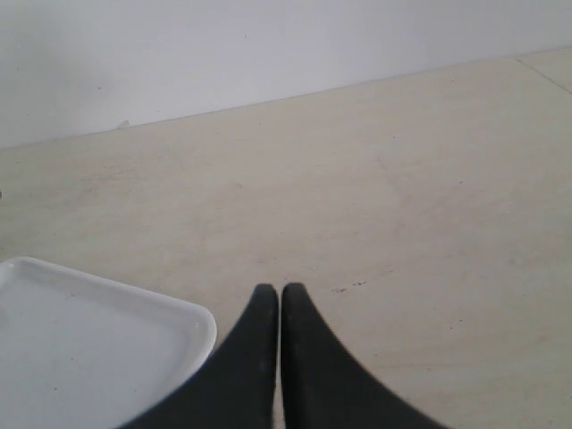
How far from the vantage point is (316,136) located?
1.836 ft

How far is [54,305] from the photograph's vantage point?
15.33 inches

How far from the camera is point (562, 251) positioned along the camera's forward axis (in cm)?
34.1

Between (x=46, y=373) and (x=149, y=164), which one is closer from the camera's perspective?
(x=46, y=373)

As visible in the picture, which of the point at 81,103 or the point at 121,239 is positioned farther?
the point at 81,103

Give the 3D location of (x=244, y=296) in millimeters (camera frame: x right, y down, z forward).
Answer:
(-33, 81, 359)

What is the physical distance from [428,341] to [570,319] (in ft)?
0.307

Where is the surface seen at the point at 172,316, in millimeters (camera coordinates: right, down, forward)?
(-89, 96, 352)

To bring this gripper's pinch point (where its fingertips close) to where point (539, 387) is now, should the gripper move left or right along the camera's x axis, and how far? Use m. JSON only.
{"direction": "right", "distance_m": 0.150}

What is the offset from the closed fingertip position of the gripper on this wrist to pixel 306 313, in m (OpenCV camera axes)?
(0.005, -0.006, -0.022)

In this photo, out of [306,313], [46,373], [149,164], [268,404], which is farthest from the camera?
[149,164]

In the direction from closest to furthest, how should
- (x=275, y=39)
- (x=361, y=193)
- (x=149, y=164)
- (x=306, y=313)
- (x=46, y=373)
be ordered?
(x=306, y=313) < (x=46, y=373) < (x=361, y=193) < (x=149, y=164) < (x=275, y=39)

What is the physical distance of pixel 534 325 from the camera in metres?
0.294

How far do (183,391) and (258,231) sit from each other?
0.355 m

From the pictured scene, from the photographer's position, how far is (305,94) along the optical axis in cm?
67.1

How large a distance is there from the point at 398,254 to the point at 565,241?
0.418ft

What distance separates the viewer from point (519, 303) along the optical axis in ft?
1.017

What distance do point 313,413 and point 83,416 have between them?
11.71 inches

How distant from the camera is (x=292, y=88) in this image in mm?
663

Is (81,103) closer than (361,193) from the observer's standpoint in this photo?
No

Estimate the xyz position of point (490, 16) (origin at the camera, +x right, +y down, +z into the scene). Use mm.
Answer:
(287, -251, 621)

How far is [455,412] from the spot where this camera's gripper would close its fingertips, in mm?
194

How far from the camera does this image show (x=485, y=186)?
1.380 ft

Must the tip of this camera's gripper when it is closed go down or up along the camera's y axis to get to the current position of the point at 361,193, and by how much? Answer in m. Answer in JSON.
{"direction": "up", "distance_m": 0.035}

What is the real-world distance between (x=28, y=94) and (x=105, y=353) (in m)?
0.472

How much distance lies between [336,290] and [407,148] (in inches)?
8.72

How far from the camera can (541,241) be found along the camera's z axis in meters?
0.353
